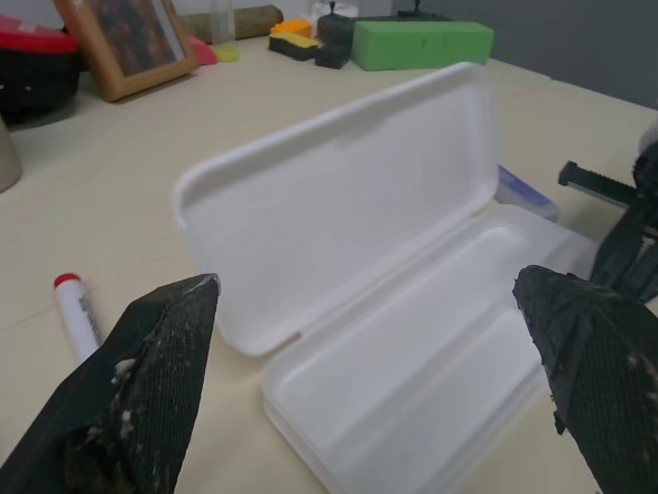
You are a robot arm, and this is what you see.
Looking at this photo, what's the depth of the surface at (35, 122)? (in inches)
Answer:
Approx. 16.6 in
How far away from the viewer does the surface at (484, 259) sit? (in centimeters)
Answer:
Approx. 28.6 cm
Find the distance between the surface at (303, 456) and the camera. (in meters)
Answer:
Approx. 0.184 m
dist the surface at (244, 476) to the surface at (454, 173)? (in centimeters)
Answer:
Approx. 22.7 cm
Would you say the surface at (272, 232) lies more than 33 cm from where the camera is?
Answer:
No
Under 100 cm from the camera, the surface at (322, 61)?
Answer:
Yes
